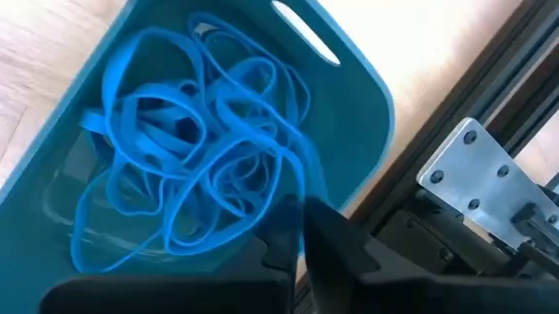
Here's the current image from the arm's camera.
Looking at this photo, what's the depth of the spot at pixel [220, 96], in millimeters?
128 mm.
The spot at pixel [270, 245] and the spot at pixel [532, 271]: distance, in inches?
Around 4.9 in, point to point.
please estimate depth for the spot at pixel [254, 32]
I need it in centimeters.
Looks like 13.5 cm.
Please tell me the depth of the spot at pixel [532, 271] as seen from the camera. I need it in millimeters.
Roughly 131 mm from the viewpoint.
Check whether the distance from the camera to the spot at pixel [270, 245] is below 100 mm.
yes
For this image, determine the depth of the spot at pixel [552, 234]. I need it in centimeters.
Close to 26.4 cm.
